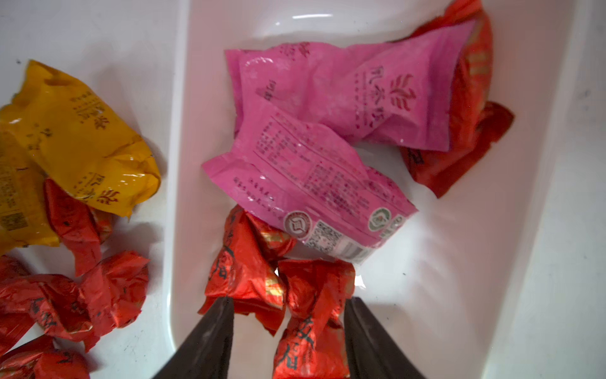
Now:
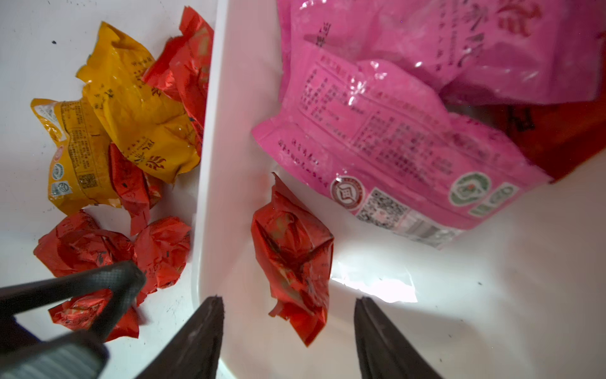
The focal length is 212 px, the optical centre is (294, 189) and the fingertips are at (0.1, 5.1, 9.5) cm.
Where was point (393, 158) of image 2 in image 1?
[332, 197]
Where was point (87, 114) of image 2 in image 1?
[10, 146]
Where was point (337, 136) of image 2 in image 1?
[290, 178]
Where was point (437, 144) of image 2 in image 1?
[360, 188]
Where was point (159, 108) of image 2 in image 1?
[105, 141]
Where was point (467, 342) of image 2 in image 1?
[399, 321]
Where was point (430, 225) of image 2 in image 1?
[356, 247]
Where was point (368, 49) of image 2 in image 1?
[307, 106]
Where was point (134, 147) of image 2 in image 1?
[81, 184]
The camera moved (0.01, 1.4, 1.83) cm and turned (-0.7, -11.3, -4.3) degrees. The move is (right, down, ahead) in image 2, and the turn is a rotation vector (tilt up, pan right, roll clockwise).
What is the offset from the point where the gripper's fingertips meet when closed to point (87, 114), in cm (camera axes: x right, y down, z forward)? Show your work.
Match in image 1: (10, 146)
Lens distortion: small, but non-square pixels can throw off triangulation
Depth: about 20.3 cm
Right of the camera: about -19.8 cm
Down from the camera: about -6.7 cm
Offset = (right, down, depth) - fingertips = (-19.8, -6.7, 20.3) - (0.1, 5.1, 9.5) = (-19.9, -11.8, 10.8) cm
Between the fingers? no
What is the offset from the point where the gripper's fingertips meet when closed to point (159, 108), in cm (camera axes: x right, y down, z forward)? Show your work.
Match in image 1: (105, 141)
Lens distortion: small, but non-square pixels can throw off triangulation
Depth: about 16.1 cm
Right of the camera: about -10.2 cm
Down from the camera: about -5.7 cm
Offset = (right, down, depth) - fingertips = (-10.2, -5.7, 16.1) - (0.1, 5.1, 9.5) = (-10.3, -10.8, 6.6) cm
Between the fingers? no
